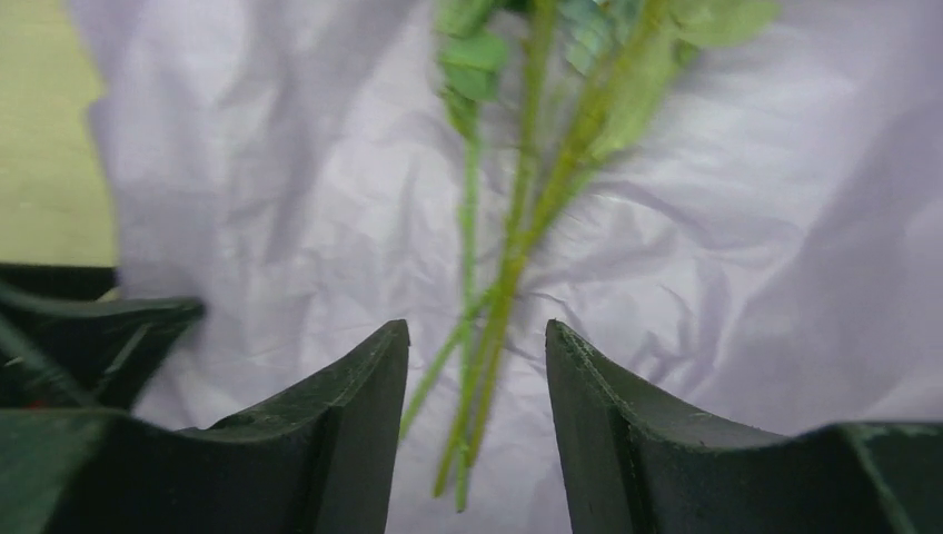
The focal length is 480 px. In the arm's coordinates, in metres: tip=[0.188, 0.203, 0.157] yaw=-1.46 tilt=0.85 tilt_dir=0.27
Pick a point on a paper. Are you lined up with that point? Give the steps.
Paper: pixel (737, 264)
Going straight down, the gripper lands at: (519, 323)
Error right in the picture ≈ 0.124 m
Error up in the picture ≈ 0.035 m
Picture right, in the arm's axes = (cos(yaw), sin(yaw)) = (cos(-1.46), sin(-1.46)) = (0.111, -0.994)
Picture up, in the arm's axes = (-sin(yaw), cos(yaw)) = (0.994, 0.111)
Move = error right × picture right + error up × picture up = 0.124 × (0.111, -0.994) + 0.035 × (0.994, 0.111) = (0.049, -0.119) m
New position = tip + move = (0.188, 0.203) + (0.049, -0.119) = (0.237, 0.084) m
Distance to move = √(0.049² + (-0.119)²) = 0.129 m
Lined up (within 0.02 m)? 0.129 ≥ 0.02, so no
